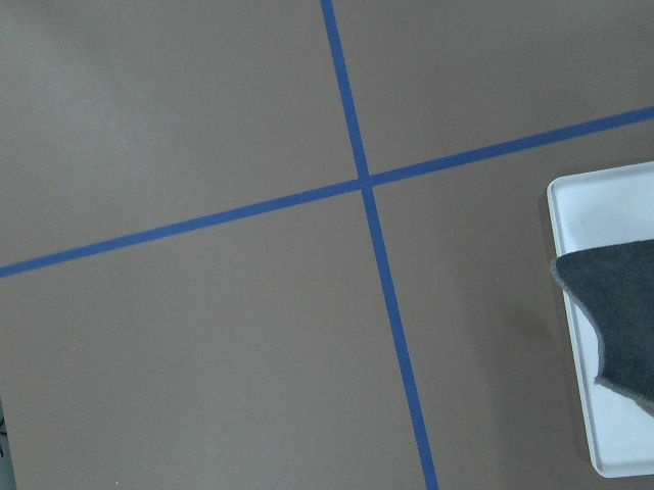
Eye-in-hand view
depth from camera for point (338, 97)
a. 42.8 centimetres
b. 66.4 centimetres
a

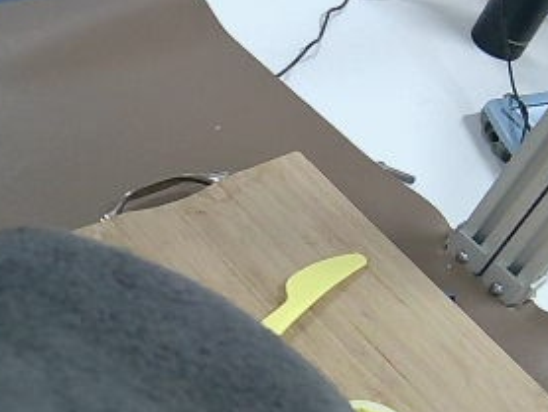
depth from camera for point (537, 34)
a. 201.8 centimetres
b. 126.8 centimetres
b

